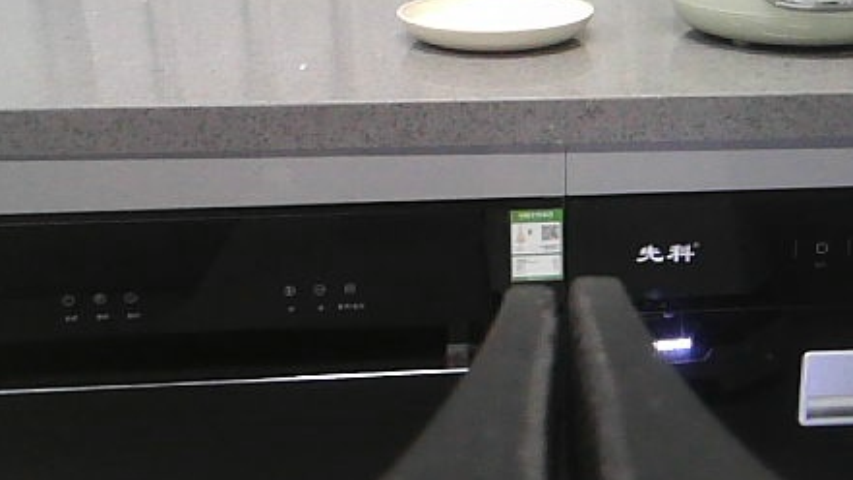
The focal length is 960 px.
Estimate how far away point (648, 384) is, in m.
0.091
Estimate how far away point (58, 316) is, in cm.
77.7
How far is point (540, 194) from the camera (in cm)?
78.2
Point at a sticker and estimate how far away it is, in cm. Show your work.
Pixel: (534, 225)
Opposite edges: (511, 244), (561, 244)
Size in pixels = 561 - 511 = 50 px
Physical size: about 4.2 cm
Distance = focal length * physical size / size in pixels = 960 * 4.2 / 50 = 80.6 cm
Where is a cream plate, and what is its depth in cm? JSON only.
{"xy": [470, 10], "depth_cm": 101.3}
